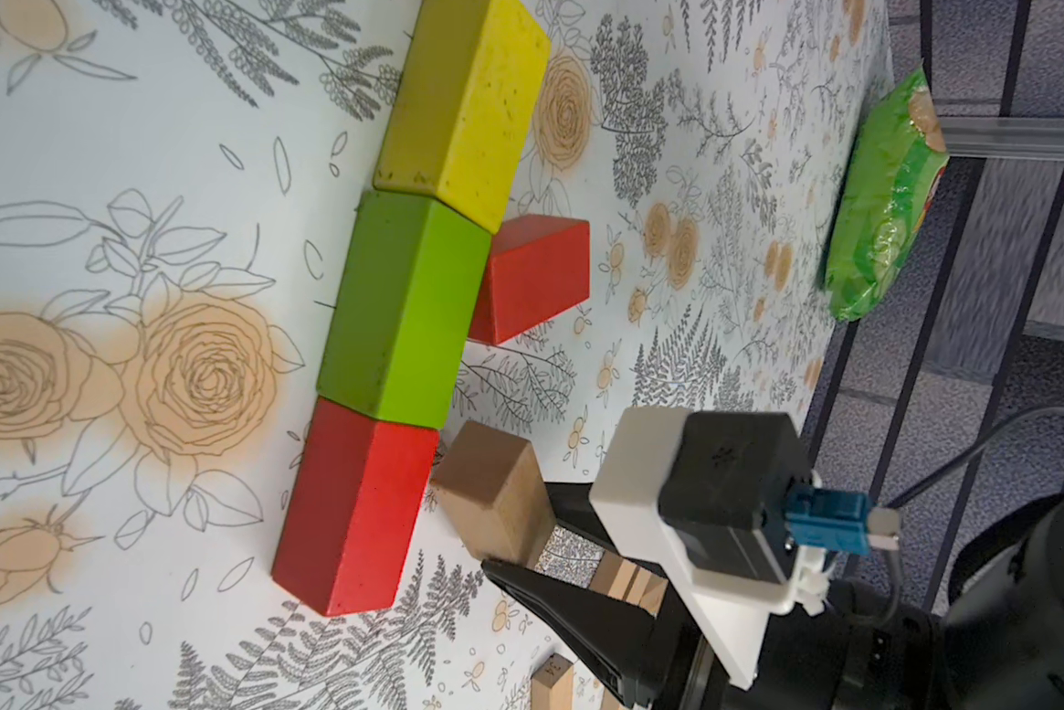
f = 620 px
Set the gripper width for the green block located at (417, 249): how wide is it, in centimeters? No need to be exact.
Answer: About 4 centimeters.
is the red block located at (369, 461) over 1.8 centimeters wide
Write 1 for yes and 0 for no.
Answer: 1
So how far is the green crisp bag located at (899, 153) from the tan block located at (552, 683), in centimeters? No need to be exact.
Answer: About 55 centimeters.
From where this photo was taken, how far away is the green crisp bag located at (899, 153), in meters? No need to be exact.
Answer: About 0.58 meters.
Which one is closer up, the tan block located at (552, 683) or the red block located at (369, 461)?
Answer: The red block.
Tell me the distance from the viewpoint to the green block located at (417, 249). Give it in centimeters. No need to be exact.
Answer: About 17 centimeters.
